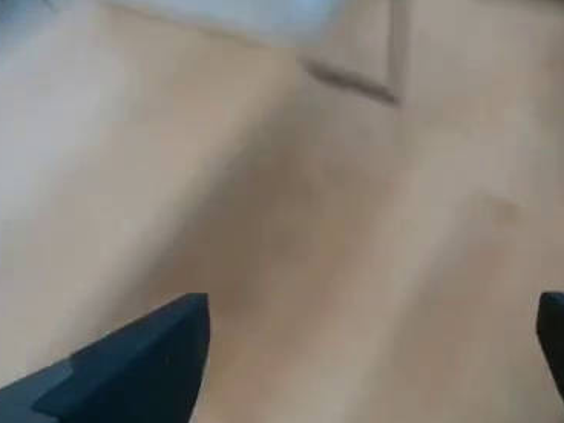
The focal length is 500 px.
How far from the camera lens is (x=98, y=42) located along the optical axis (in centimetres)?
58.4

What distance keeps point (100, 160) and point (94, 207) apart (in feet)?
0.180

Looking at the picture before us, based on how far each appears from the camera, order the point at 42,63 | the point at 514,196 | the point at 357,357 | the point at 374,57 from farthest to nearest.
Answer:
1. the point at 42,63
2. the point at 374,57
3. the point at 514,196
4. the point at 357,357

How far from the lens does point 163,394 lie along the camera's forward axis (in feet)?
0.286

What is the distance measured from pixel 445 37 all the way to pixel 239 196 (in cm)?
26.8

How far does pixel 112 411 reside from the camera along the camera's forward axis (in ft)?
0.235

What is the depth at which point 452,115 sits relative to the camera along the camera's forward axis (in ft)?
1.441

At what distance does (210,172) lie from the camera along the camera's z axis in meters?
0.449

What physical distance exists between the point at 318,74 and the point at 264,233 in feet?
0.609

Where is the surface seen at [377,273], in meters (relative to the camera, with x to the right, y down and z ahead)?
(0.072, 0.047, 0.366)

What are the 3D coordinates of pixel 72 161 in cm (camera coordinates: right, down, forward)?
(-19.5, -4.6, 48.4)

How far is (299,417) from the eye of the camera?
1.040 ft

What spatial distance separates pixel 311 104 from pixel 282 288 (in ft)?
0.625

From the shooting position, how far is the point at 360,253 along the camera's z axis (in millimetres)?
378

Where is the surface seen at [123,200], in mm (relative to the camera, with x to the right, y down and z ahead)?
(-137, -10, 447)

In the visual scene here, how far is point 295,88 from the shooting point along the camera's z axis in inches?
19.28

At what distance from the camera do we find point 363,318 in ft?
1.143

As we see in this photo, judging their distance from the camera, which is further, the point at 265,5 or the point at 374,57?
the point at 374,57

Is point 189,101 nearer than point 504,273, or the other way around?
point 504,273

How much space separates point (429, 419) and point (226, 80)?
37.0cm

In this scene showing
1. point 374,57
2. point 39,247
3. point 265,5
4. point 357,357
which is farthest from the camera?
point 374,57

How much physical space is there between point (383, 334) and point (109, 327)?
0.203 metres

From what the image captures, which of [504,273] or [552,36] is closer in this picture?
[504,273]
